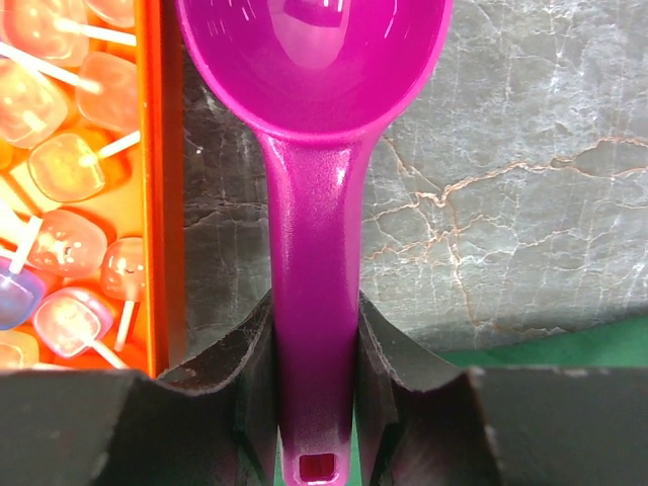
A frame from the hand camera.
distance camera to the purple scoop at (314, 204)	3.7 in.
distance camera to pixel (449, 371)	3.0 in.
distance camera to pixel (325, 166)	3.6 in.
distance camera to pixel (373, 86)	3.6 in.
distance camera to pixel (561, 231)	7.3 in.
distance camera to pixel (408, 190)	6.3 in.
